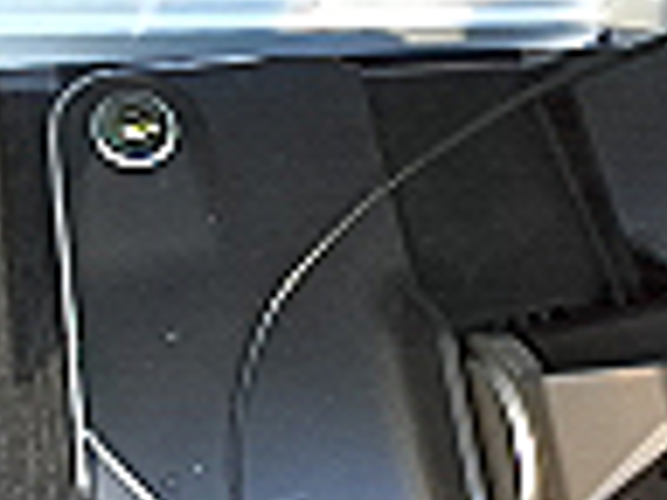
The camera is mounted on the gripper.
ok so the point at (142, 378) and the point at (31, 420), which one is further away from the camera in this shot
Format: JSON
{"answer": "point at (31, 420)"}

Which lies at the greater depth: the point at (378, 17) or the point at (302, 385)? Format: JSON
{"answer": "point at (378, 17)"}

Where along the depth axis is the point at (302, 489), counting from the camera, in cm? Format: JSON
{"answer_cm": 38.1}

